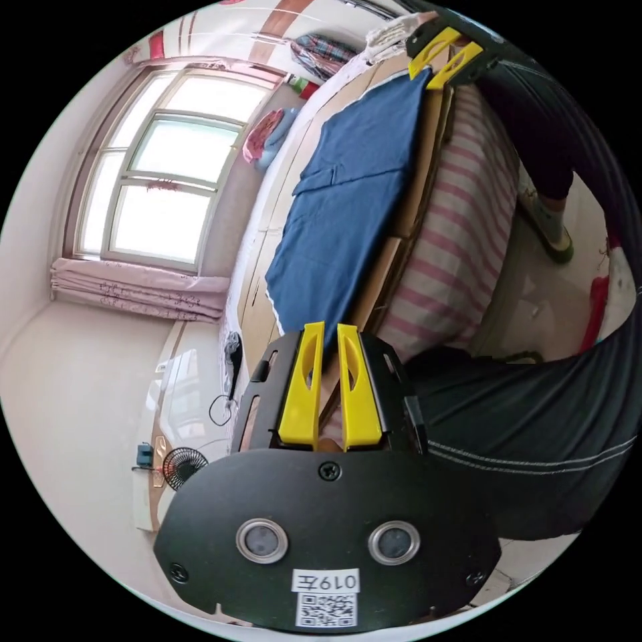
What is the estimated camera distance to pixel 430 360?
326 millimetres

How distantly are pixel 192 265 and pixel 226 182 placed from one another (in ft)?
5.369

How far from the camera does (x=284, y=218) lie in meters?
0.828

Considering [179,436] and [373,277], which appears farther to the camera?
[179,436]

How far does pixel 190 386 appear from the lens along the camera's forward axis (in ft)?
5.714

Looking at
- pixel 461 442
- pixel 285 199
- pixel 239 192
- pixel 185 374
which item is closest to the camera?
pixel 461 442

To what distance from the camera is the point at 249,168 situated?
7.810 ft

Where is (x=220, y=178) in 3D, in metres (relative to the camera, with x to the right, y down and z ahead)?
(-1.828, -2.623, 2.434)

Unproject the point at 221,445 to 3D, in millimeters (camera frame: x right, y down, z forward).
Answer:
(-892, 1054, 1315)

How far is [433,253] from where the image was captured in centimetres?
27.2

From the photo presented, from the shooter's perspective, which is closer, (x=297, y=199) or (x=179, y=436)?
(x=297, y=199)

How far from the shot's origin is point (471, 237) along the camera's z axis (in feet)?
0.874

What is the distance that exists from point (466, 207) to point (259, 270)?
1067 millimetres

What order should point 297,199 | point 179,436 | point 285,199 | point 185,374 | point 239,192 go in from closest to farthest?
point 297,199 < point 285,199 < point 179,436 < point 185,374 < point 239,192

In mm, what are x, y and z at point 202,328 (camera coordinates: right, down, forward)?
(-2040, 37, 2803)

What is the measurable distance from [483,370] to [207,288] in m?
3.452

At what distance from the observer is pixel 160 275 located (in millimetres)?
2343

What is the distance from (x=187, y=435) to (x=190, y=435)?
0.032 meters

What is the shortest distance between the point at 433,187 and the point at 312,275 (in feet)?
1.033

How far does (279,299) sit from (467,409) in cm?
55.3

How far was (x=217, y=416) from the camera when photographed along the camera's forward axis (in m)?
1.515

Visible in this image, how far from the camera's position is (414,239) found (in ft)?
0.877

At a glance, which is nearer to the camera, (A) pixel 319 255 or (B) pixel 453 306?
(B) pixel 453 306
